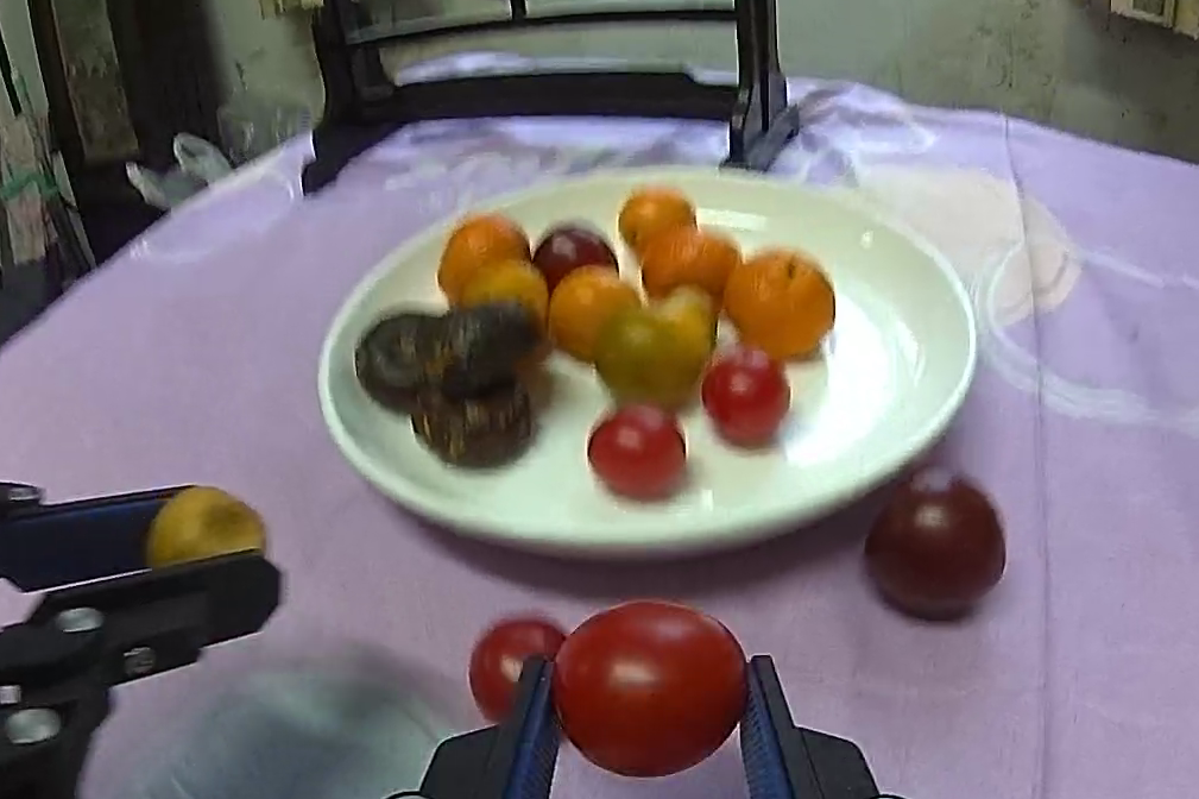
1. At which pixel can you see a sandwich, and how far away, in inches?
I can't spot any sandwich.
2. Depth of the red tomato located at (648, 687) from the viewer? Tell me briefly.
Roughly 4.1 inches.
3. the depth at the plate located at (907, 350)? Answer in a sentence.
It's 10.8 inches away.
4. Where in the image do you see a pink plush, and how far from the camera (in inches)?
I don't see any pink plush in this image.
